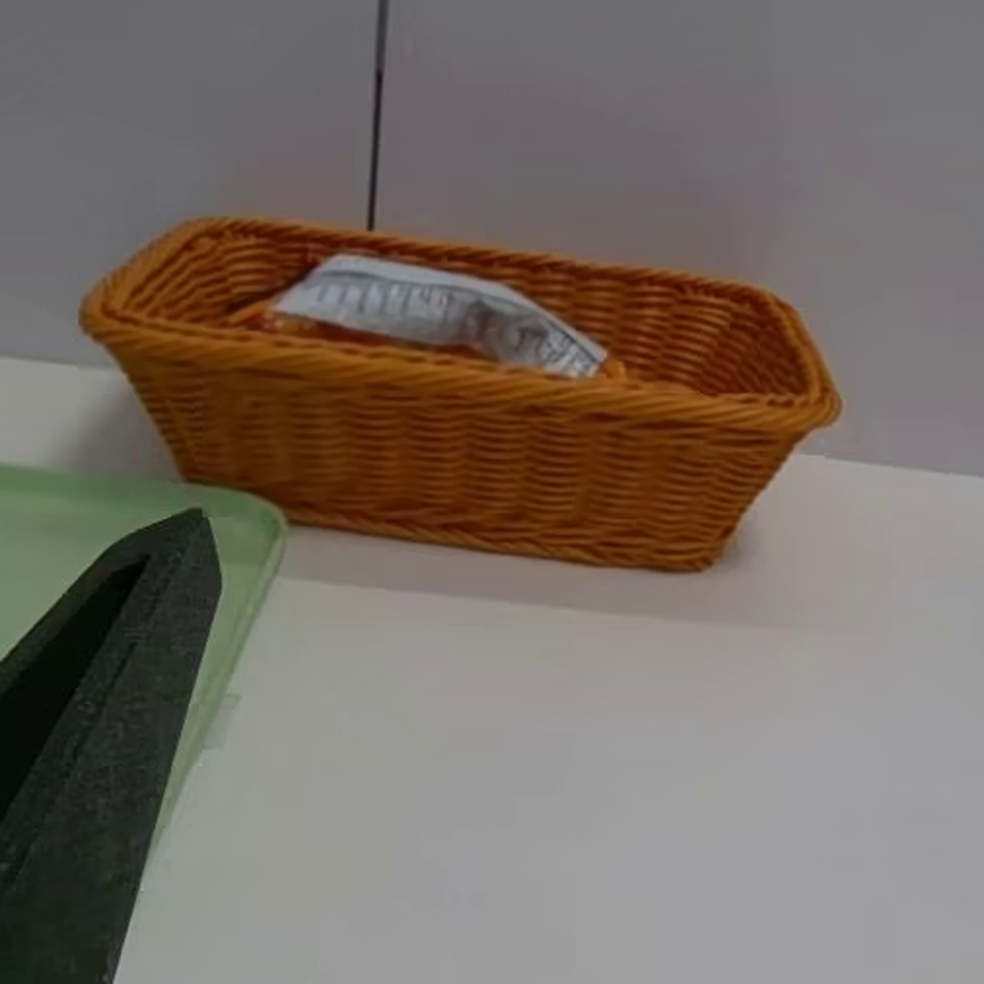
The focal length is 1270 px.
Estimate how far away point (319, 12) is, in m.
0.568
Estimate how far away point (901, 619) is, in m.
0.522
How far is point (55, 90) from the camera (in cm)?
58.4
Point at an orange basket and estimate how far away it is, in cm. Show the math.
Location: (605, 471)
Endpoints: (108, 348), (801, 439)
Span in the image = √((801 − 108)² + (439 − 348)²) = 699 px
Actual span ≈ 25.5 cm
Distance from the camera = focal length × actual span / span in the image = 1270 × 25.5 / 699 = 46.3 cm
